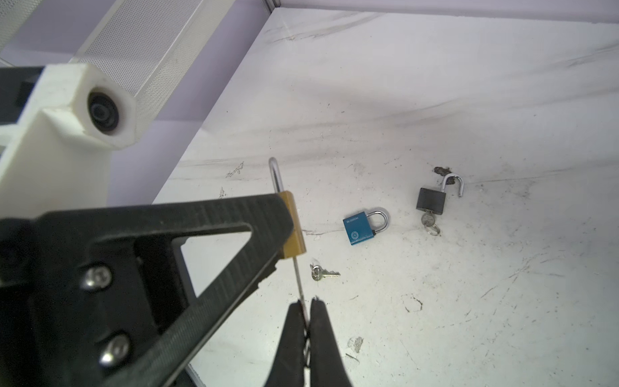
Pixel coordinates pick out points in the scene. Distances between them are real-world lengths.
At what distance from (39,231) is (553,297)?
1.318 ft

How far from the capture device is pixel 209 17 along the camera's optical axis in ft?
1.233

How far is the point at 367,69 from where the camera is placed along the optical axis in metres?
0.424

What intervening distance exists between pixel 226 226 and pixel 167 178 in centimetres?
58.7

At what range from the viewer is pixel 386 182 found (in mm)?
349

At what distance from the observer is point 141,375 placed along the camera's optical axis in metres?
0.065

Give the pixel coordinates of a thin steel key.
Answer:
(299, 282)

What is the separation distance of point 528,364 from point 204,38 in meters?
0.615

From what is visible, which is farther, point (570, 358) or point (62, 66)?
point (570, 358)

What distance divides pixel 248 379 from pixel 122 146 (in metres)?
0.352

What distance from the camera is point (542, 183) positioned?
28.4 cm

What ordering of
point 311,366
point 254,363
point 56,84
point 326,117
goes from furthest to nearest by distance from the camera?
point 326,117, point 254,363, point 56,84, point 311,366

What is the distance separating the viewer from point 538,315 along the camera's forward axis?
25.2cm

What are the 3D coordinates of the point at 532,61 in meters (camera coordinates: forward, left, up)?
(0.328, -0.324, 0.180)

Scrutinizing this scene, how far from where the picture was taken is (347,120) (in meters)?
0.406

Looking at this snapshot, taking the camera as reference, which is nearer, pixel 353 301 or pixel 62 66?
pixel 62 66

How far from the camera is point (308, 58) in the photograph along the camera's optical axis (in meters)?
0.487

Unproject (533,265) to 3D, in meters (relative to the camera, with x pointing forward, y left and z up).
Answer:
(0.265, -0.255, -0.076)
